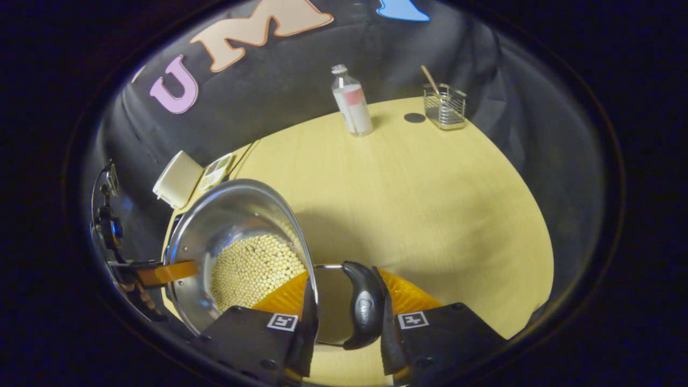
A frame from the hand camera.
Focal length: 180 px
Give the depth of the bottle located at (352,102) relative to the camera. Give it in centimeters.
Roughly 29.8 cm
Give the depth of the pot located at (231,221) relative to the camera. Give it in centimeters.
Roughly 21.4 cm
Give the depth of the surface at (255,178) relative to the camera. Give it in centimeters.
Roughly 41.9 cm
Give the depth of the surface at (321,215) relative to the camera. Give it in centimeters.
Roughly 29.0 cm
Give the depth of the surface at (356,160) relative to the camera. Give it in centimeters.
Roughly 34.0 cm
